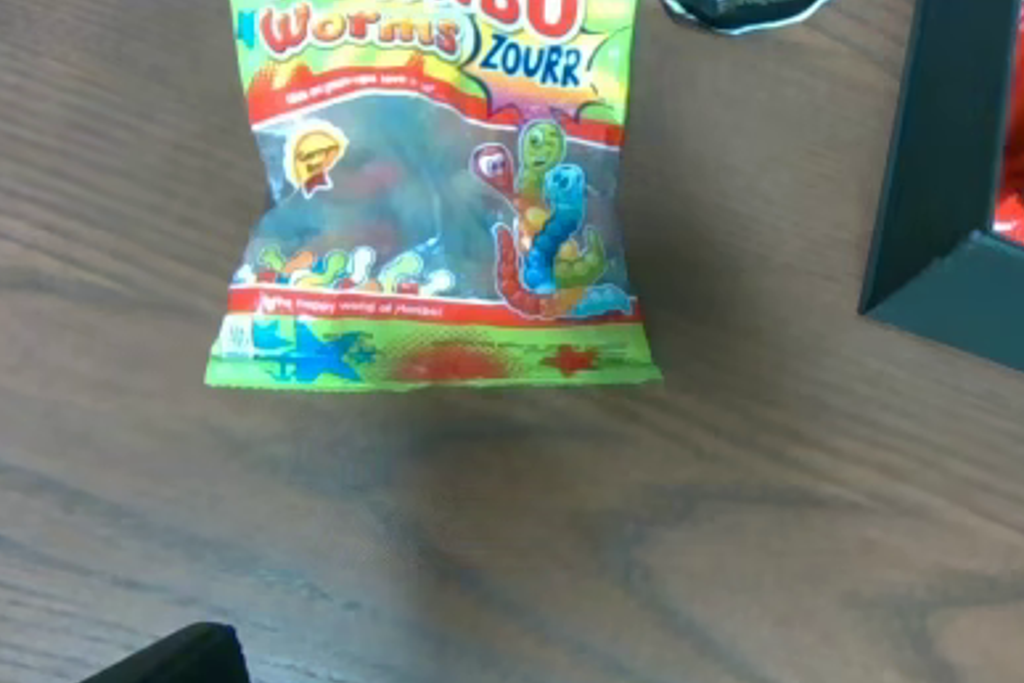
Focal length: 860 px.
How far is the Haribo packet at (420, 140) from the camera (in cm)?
29.4
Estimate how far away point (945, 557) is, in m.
0.317
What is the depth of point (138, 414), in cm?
27.2
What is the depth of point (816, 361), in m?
0.327
